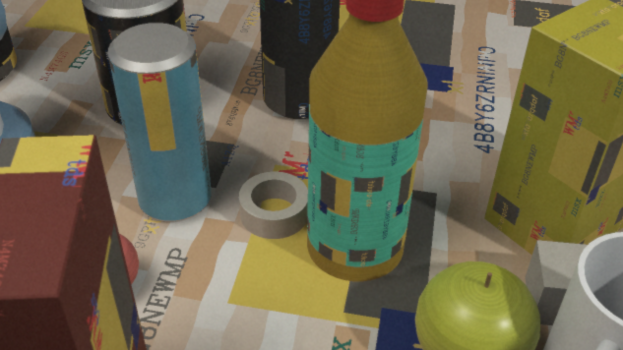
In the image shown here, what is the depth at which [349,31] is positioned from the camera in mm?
389

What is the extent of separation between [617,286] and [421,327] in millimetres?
112

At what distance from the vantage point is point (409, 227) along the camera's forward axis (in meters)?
0.524

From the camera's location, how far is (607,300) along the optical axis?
0.425 meters

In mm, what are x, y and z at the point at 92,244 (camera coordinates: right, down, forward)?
(-89, 28, 299)

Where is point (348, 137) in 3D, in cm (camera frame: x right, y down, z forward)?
(2.0, -2.1, 40.6)

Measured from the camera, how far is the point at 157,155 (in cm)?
47.7

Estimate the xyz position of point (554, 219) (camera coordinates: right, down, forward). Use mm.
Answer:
(155, 29, 473)

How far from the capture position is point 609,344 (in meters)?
0.354

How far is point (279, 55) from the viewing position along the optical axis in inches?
22.40

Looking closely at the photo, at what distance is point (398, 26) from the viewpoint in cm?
39.0

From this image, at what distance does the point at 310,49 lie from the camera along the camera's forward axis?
562 millimetres

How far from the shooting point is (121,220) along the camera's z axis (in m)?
0.524
